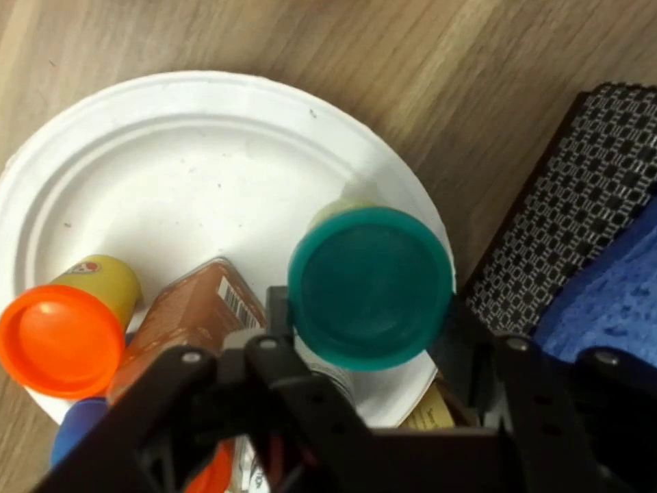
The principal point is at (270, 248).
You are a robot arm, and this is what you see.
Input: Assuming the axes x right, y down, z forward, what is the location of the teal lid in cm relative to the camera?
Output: (3.1, 0.6, 15.6)
